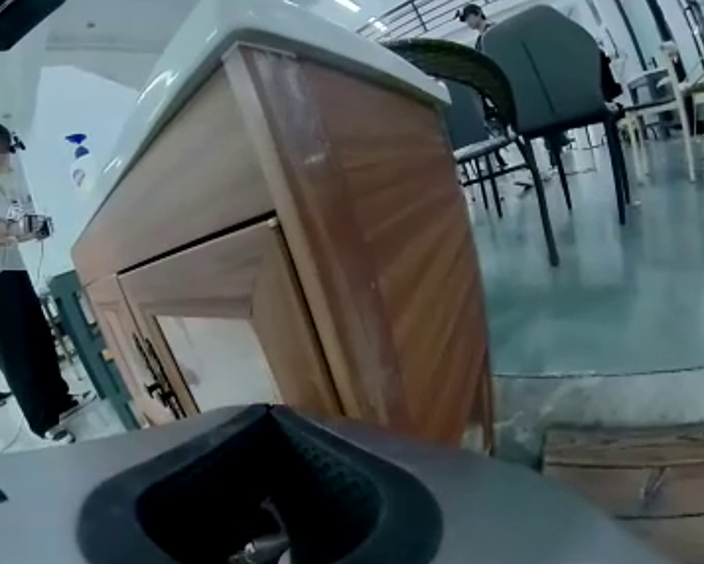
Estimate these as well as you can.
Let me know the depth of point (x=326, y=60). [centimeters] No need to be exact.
14 cm
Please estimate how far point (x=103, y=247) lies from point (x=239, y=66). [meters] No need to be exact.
0.29 m
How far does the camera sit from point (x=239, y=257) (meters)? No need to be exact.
0.14 m
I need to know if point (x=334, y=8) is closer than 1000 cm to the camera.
yes
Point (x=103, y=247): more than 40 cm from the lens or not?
no
